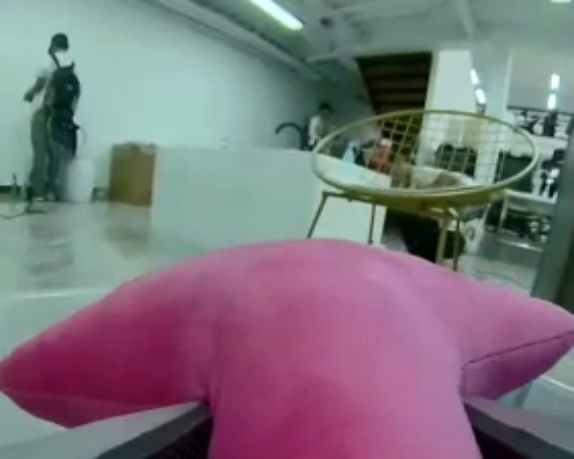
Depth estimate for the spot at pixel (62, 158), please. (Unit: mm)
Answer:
The depth is 2716 mm.
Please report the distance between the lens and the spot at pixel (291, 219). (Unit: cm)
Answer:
It's roughly 126.9 cm from the lens.
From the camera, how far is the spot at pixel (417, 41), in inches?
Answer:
It's about 142.5 in away.
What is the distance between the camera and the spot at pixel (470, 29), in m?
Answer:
2.994 m.
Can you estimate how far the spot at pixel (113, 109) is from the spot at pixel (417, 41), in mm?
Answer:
Somewhere around 3966 mm.
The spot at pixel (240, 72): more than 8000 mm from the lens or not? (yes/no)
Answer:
No.
